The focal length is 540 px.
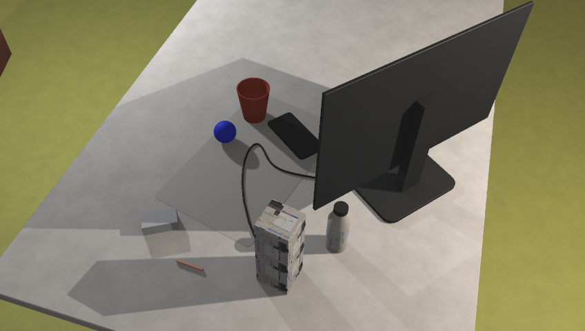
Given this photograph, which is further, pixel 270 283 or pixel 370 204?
pixel 370 204

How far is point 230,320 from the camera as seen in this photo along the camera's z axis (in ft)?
3.504

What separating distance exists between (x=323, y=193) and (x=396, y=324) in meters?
0.295

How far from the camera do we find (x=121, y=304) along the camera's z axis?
3.560 ft

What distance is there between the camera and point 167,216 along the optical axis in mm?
1192

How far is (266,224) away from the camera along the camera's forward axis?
97.9cm

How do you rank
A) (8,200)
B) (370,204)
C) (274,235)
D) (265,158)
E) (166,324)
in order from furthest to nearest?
(8,200)
(265,158)
(370,204)
(166,324)
(274,235)

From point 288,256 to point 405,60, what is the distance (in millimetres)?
411

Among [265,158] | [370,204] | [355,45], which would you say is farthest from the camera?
[355,45]

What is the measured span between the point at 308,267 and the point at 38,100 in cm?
186.4

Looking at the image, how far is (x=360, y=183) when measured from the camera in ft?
3.884

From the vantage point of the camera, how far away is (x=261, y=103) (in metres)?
1.369

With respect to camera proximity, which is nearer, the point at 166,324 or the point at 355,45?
the point at 166,324

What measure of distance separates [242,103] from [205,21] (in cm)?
48.0

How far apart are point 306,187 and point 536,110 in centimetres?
166.7

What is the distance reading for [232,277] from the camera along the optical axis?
113.0 centimetres

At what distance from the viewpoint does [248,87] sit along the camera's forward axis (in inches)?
55.70

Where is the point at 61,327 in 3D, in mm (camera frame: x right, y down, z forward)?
(-755, 530, 1777)

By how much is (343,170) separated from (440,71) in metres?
0.272

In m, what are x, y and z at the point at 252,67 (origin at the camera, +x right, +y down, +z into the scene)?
(-0.115, -0.285, 1.580)

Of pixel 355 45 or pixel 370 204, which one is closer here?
pixel 370 204

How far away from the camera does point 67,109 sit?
2.450m

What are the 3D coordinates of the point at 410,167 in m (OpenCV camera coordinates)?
(0.262, 0.005, 1.212)
